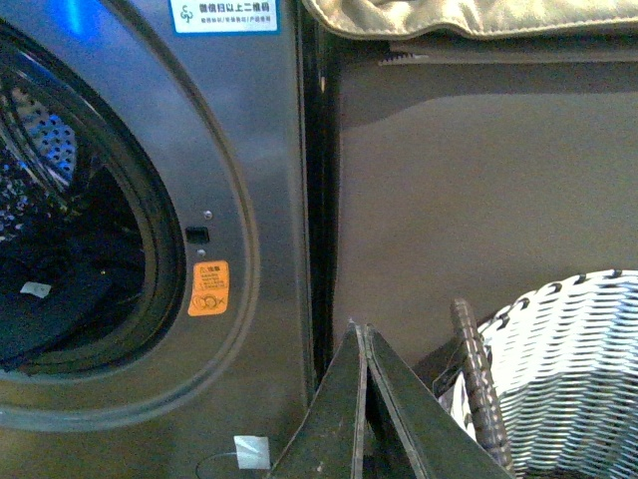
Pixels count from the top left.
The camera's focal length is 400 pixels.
### At which pixel can you see a washing machine, and how far away, in cm?
column 250, row 120, 26.1cm

### Where in the image do you see the beige cloth, and how far from the camera (in cm)?
column 469, row 15, 22.1cm

### How far is pixel column 433, row 254 from where the picture was taken?
34.1cm.

### How far are pixel column 370, row 317 and the white woven basket located at column 568, row 369 from each other?
21.9cm.

